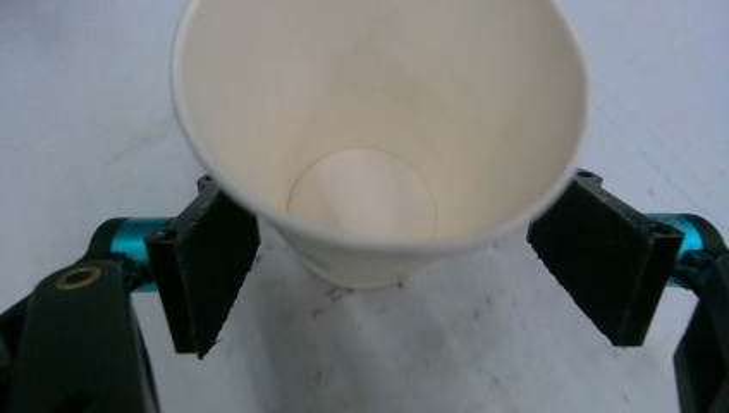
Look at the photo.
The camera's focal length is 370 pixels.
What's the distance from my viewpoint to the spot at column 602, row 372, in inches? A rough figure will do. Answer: Estimated at 5in.
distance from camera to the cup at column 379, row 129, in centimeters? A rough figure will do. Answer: Maybe 12cm.
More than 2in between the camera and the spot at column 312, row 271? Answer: Yes.
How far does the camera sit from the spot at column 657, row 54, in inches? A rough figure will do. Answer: Depth: 7in.
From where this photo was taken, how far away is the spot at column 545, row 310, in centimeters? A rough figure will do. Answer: That's 13cm.
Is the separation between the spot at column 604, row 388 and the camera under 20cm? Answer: Yes.
